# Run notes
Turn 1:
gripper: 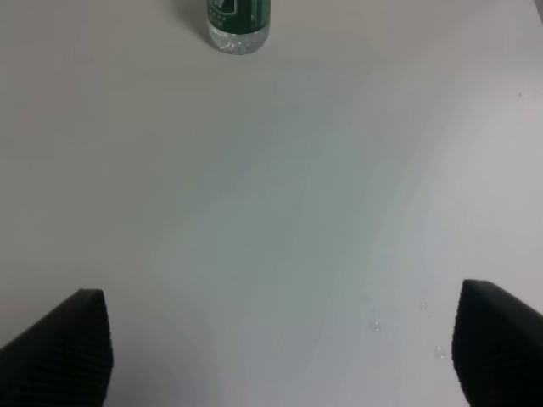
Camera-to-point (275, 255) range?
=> 0.357 m
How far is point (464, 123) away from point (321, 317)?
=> 0.216 m
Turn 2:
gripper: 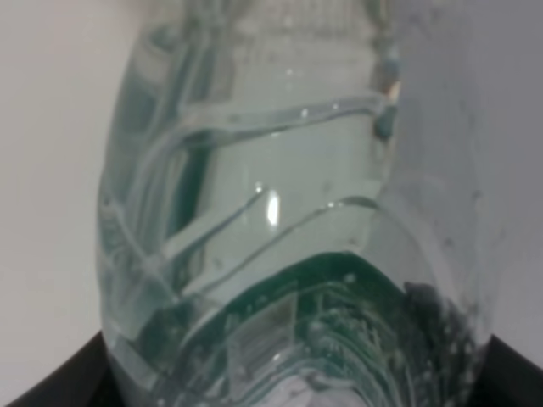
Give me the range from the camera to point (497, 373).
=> 0.080 m
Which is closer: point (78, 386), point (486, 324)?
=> point (78, 386)
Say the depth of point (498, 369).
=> 0.081 m
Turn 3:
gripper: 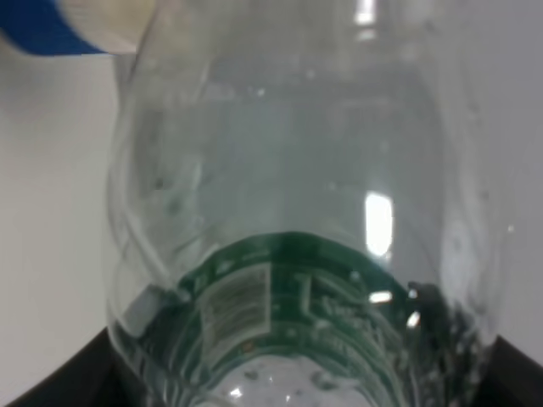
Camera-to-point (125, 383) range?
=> 0.086 m
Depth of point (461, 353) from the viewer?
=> 0.089 m
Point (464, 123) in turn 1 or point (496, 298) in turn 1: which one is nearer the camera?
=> point (496, 298) in turn 1
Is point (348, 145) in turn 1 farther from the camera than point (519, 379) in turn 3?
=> yes
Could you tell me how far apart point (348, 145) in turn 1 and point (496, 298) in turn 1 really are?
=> 0.316 m
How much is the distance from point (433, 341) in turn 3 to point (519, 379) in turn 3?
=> 0.021 m
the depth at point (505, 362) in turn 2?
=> 0.083 m
